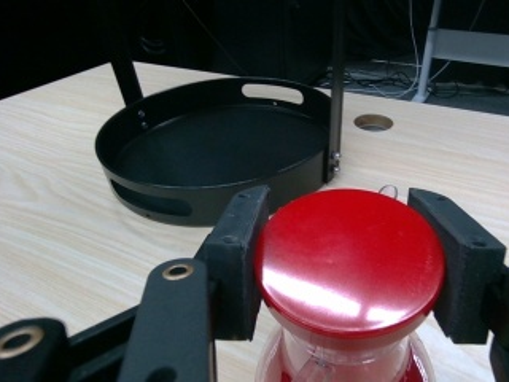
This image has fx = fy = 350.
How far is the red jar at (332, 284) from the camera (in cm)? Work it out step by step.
True size ≈ 3.6 cm
Edges: (260, 284), (441, 284)
Size in pixels = 441 - 260 = 181 px
Depth = focal length × true size / size in pixels = 350 × 3.6 / 181 = 7.0 cm
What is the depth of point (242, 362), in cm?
20.0
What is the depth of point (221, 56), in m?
1.839
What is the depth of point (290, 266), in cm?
7.1
